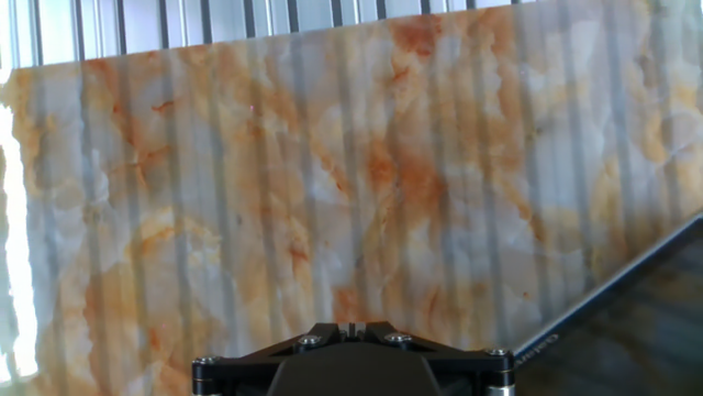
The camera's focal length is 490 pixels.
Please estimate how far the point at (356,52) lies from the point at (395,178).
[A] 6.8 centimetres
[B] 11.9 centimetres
[B]
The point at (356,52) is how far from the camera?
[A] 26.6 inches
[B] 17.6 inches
[B]
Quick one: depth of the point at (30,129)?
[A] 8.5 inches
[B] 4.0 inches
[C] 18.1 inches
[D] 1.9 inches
[C]
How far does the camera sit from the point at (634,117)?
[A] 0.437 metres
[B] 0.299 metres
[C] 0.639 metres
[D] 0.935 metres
[A]
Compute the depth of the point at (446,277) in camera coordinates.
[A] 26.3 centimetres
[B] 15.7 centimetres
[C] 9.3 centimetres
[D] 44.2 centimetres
[D]
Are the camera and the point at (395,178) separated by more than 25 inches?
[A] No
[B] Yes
[A]
